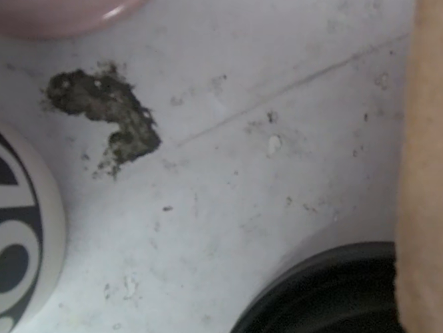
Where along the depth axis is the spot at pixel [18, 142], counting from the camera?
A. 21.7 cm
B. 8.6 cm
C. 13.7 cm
C.

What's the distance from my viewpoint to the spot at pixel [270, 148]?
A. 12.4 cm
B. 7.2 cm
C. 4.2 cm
A.

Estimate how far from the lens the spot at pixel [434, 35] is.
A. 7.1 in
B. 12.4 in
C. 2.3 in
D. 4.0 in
C.

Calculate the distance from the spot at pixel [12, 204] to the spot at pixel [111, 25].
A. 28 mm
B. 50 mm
B.

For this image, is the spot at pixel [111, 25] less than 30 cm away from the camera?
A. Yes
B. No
A.

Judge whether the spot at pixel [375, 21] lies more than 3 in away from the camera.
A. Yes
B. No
A.

